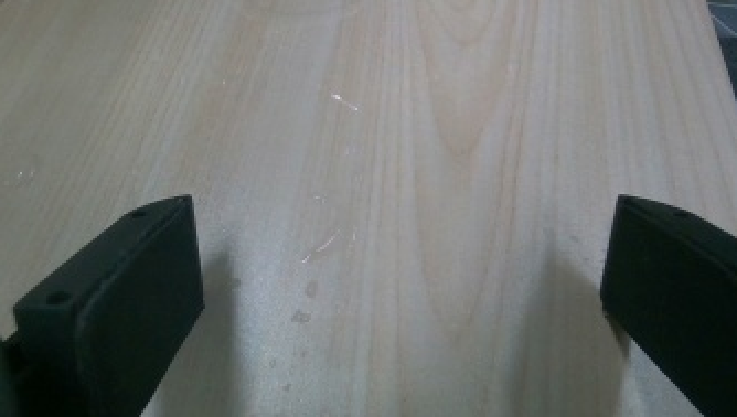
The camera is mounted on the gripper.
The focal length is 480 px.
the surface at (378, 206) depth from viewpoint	11.0 cm
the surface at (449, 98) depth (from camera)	12.5 cm
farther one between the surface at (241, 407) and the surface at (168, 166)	The surface at (168, 166)
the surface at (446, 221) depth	10.9 cm
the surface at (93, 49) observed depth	12.9 cm
